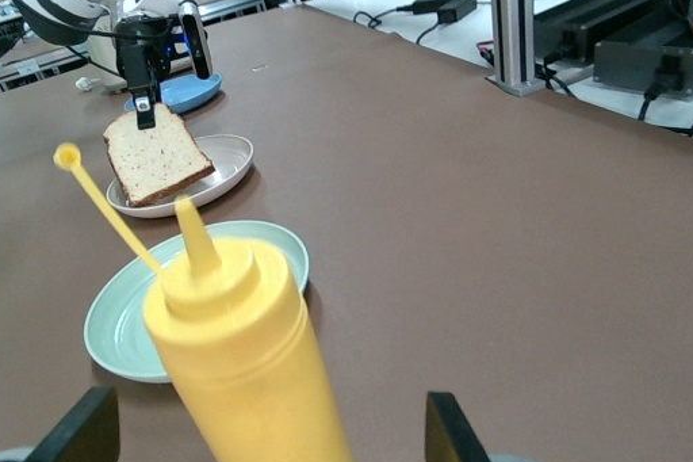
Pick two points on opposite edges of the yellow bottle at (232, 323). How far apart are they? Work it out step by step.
Physical size ≈ 5.8 cm
Opposite edges: (162, 361), (298, 289)
Size in pixels = √((298 - 162)² + (361 - 289)²) = 154 px
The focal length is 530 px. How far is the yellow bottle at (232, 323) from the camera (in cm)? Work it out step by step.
Distance from the camera = focal length · physical size / size in pixels = 530 · 5.8 / 154 = 20.0 cm
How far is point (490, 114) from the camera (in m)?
0.668
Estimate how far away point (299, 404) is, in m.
0.222
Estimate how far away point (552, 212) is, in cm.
46.7
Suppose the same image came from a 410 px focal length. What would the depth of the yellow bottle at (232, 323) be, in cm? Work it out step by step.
Distance from the camera = focal length · physical size / size in pixels = 410 · 5.8 / 154 = 15.4 cm
